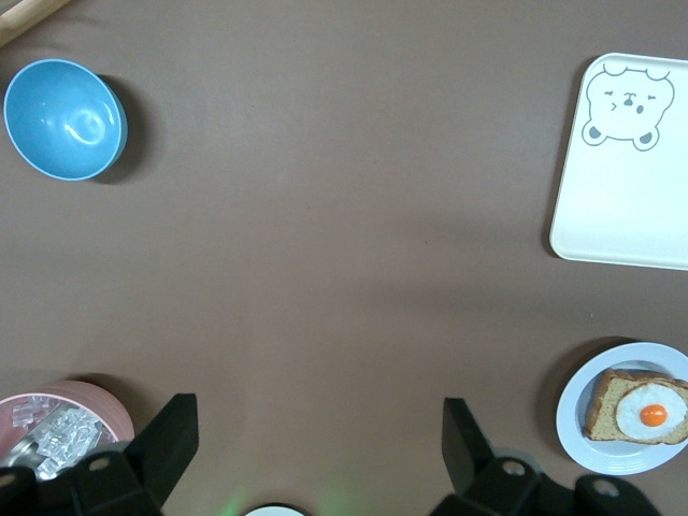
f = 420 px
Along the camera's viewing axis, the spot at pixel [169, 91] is 20.7 inches out.
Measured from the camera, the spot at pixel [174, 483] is 5.1 inches away.
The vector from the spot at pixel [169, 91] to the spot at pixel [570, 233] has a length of 22.3 inches.
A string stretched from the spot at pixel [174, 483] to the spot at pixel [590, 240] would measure 23.8 inches.
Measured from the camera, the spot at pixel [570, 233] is 22.6 inches away.
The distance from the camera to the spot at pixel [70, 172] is 20.3 inches.
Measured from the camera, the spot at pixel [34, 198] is 21.7 inches away.
